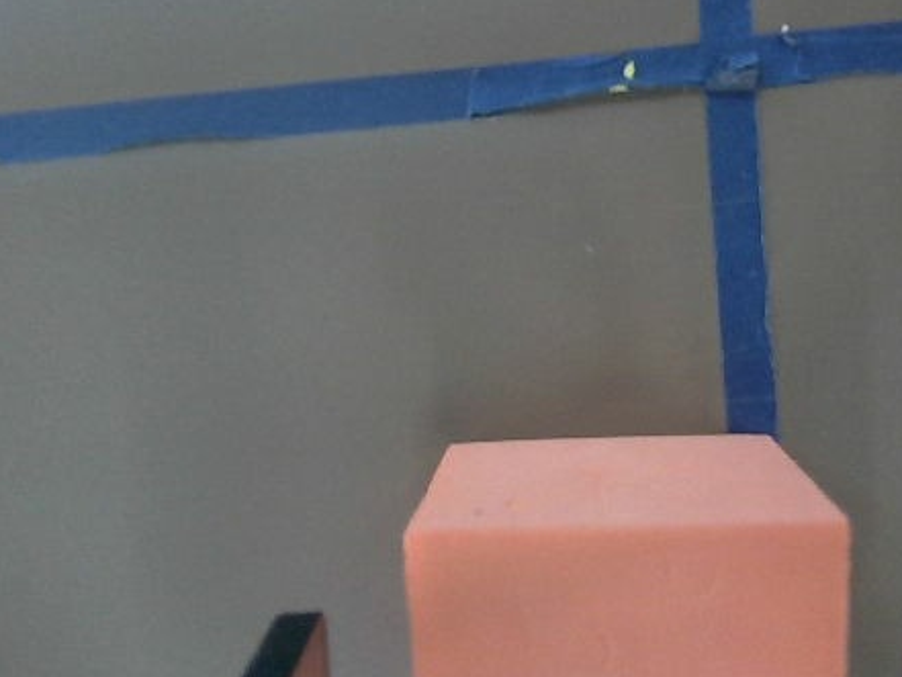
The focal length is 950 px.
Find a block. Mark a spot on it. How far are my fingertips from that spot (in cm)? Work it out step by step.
Where the fingertips would meet: at (610, 629), depth ≈ 16.0 cm
Block: at (628, 602), depth ≈ 12.7 cm
Forward = object depth - fingertip depth = 12.7 - 16.0 = -3.3 cm
Right of the fingertips ≈ 0.0 cm
Down from the fingertips ≈ -1.6 cm
Distance = sqrt(forward^2 + right^2 + down^2) = sqrt((-3.3)^2 + 0.0^2 + (-1.6)^2) = 3.7 cm
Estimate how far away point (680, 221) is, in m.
0.184
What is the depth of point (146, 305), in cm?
18.9
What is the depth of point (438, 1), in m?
0.184
